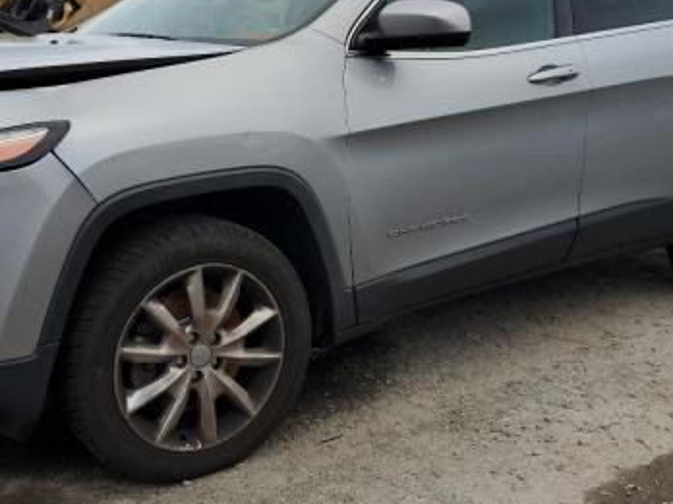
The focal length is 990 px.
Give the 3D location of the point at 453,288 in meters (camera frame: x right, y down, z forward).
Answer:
(0.40, 0.12, 3.46)

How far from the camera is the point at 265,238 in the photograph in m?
2.99

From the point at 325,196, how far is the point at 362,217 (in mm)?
173

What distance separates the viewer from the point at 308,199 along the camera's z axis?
295 cm

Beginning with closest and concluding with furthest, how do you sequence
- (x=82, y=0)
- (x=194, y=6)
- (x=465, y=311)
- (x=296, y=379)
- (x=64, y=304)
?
(x=64, y=304) → (x=296, y=379) → (x=194, y=6) → (x=465, y=311) → (x=82, y=0)

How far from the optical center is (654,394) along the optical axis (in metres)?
3.59

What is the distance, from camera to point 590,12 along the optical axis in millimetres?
3879

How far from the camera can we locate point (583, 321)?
433cm

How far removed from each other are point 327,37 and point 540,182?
1037 mm

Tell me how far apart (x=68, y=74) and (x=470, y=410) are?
5.76 feet

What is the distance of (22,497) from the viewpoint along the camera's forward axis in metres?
2.82

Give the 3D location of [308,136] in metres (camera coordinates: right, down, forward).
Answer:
(-0.08, -0.34, 2.93)

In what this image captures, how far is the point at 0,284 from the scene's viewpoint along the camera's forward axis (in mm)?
2424

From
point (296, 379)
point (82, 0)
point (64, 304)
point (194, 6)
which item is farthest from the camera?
point (82, 0)

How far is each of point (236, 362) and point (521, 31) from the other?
165 centimetres

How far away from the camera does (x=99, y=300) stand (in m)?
2.60

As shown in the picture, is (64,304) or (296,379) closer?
(64,304)

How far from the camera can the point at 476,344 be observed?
404cm

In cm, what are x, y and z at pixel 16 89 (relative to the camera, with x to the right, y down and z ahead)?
(-85, -43, 256)

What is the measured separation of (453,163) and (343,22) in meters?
0.60

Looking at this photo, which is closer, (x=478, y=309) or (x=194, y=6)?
(x=194, y=6)

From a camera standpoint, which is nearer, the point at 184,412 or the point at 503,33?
the point at 184,412

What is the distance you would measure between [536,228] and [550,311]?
87 centimetres
